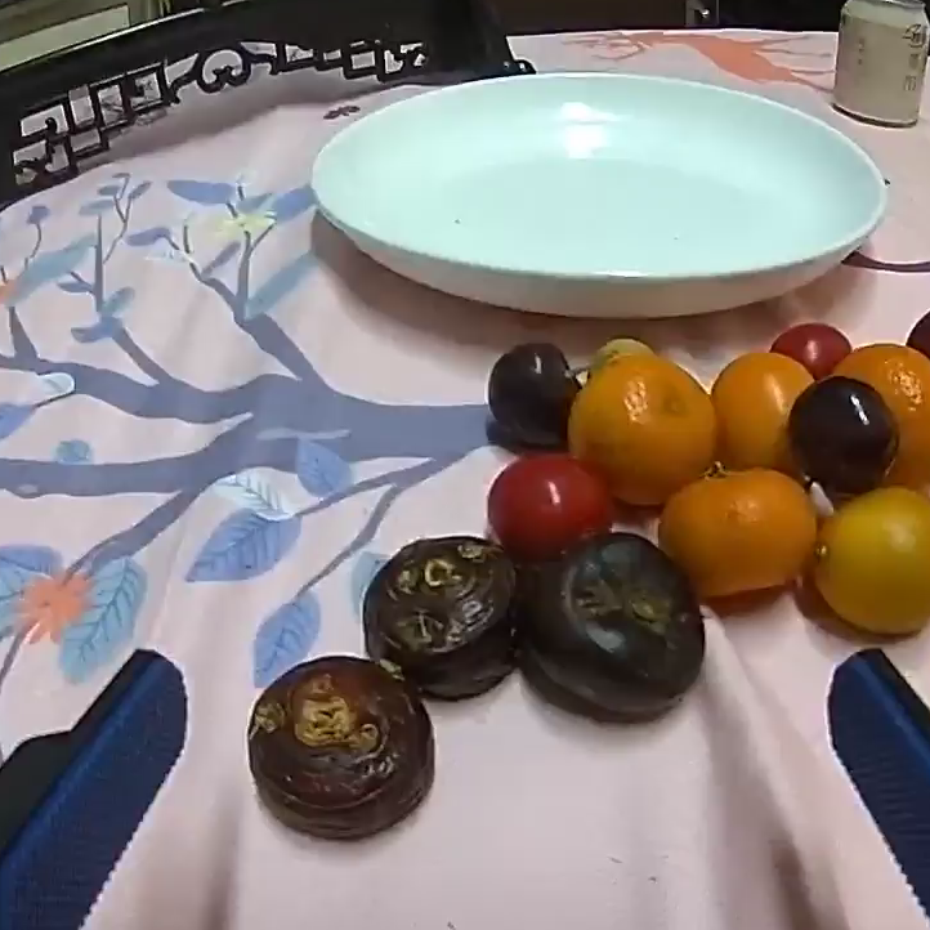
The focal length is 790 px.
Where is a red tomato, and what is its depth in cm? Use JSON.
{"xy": [550, 502], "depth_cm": 19.2}
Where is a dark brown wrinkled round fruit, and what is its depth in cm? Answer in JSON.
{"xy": [335, 741], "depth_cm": 14.8}
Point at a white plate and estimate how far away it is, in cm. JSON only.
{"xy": [550, 195], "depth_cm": 36.8}
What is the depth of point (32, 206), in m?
0.426
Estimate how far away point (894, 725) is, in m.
0.088
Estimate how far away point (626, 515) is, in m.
0.215
